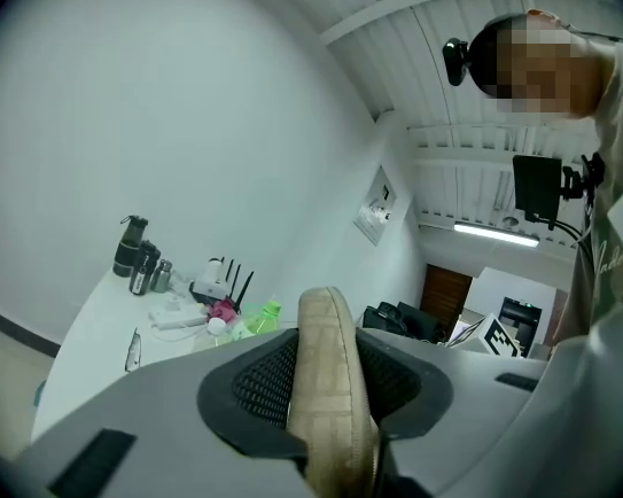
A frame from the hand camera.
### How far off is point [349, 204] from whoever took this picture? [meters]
about 1.306 meters

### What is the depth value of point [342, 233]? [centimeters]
about 124.9 centimeters

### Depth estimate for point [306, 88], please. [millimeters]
about 978 millimeters

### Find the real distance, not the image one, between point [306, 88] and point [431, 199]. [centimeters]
about 253.0 centimeters

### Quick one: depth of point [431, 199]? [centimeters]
about 244.1 centimeters

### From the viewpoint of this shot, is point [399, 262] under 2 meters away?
no

